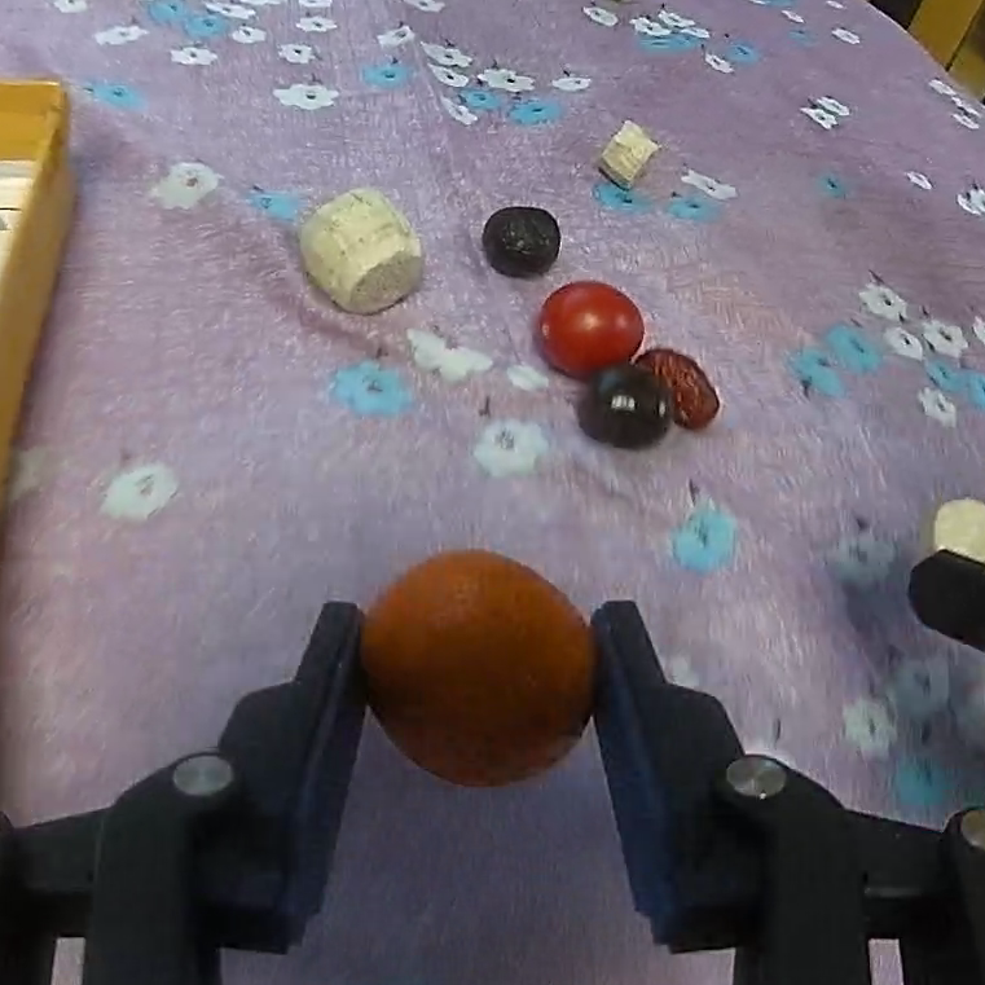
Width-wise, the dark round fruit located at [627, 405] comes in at 0.03 m.
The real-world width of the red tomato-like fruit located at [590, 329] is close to 0.03 m.
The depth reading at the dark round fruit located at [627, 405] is 0.22 m.
